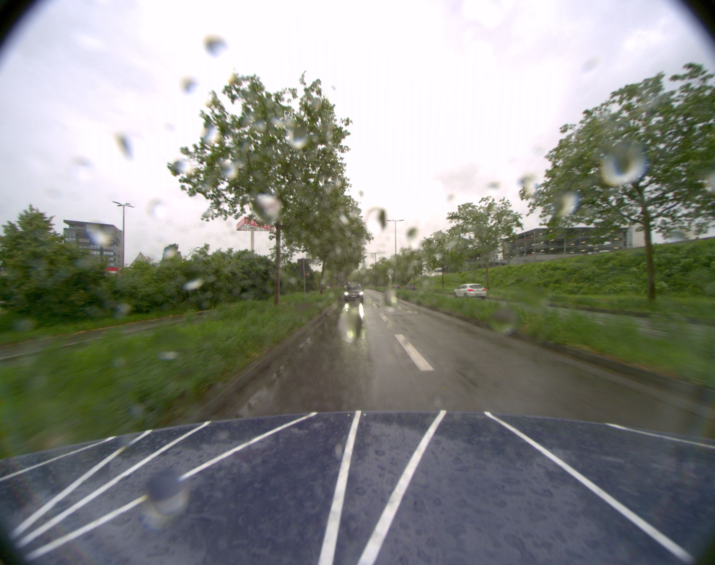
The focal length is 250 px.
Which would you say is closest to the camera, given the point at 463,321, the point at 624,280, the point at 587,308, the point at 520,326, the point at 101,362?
the point at 101,362

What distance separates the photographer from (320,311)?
12297mm

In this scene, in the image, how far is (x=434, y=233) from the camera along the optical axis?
1729 inches

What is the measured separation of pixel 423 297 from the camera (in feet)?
62.5

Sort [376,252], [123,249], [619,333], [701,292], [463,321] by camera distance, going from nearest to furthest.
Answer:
[619,333], [463,321], [701,292], [123,249], [376,252]

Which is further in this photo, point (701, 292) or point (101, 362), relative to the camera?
point (701, 292)

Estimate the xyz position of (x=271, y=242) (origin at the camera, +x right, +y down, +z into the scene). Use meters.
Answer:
(-4.62, -2.26, 13.26)

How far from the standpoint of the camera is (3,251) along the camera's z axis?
44.2 feet

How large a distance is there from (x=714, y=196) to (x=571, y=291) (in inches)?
883

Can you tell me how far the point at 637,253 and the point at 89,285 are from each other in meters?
46.0

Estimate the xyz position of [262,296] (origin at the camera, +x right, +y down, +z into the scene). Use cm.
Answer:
(-947, 112, 2474)

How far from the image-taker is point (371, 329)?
9071 millimetres

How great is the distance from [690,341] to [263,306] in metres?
14.8

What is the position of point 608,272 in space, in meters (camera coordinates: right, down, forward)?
(28.79, -1.49, 28.94)

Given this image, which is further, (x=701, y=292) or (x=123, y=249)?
(x=123, y=249)

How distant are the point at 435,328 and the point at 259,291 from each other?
65.9 feet

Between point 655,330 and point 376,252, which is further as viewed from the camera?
point 376,252

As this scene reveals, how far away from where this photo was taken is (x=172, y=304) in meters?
13.4

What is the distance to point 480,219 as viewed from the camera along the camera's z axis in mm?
27649

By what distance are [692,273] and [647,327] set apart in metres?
27.8

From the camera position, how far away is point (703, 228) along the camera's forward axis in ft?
38.4

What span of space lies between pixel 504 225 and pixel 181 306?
29658 mm

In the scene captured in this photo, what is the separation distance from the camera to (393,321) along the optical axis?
10.9 metres
